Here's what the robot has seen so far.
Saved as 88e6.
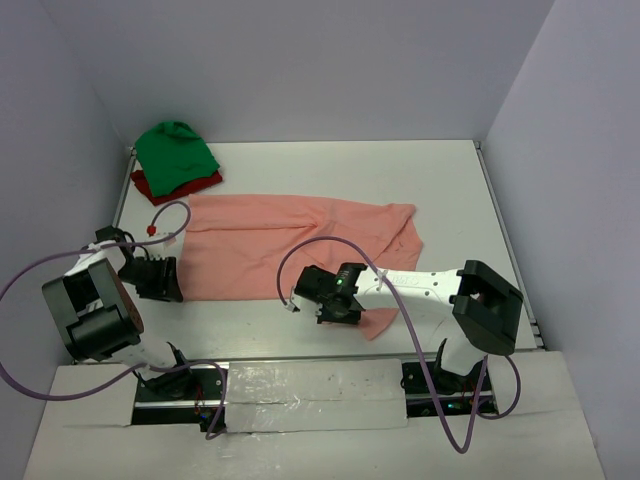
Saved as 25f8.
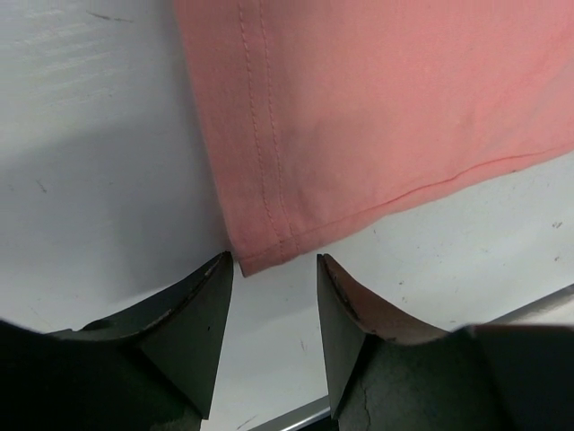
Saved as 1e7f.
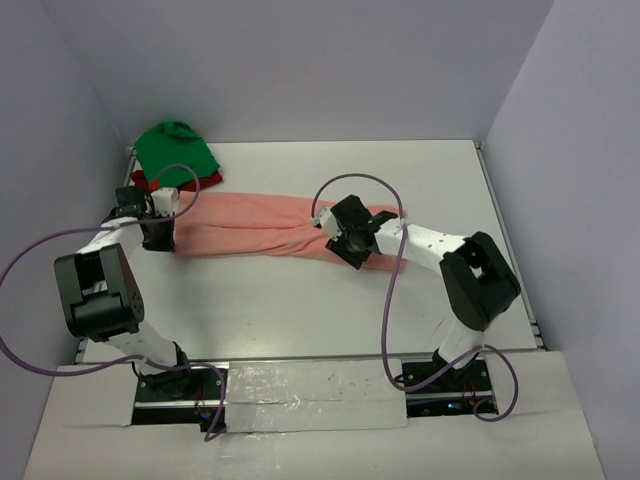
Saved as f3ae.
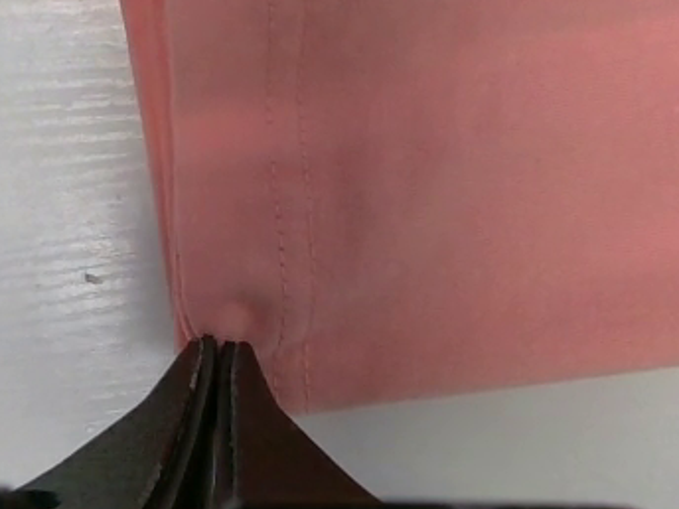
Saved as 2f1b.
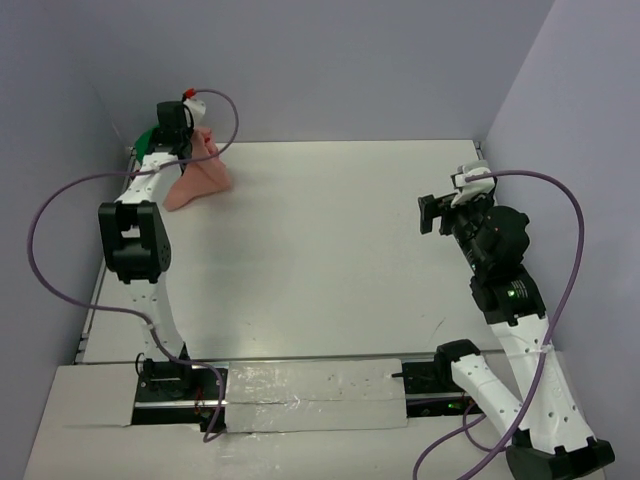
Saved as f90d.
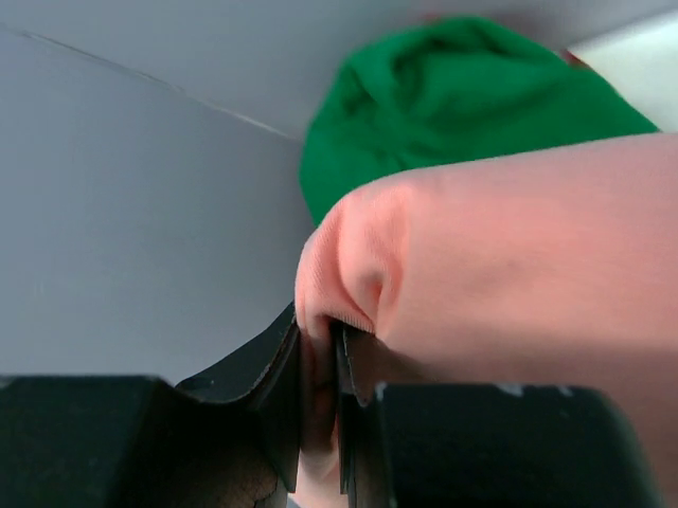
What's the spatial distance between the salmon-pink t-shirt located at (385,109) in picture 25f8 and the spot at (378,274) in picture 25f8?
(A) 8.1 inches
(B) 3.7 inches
(B)
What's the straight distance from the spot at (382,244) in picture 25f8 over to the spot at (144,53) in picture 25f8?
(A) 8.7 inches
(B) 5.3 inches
(B)
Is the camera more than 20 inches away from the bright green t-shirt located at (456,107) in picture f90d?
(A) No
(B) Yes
(A)
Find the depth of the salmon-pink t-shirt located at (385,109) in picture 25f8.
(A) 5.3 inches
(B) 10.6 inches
(A)
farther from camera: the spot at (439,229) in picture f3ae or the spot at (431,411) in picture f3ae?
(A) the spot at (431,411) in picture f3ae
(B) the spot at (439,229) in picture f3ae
(A)
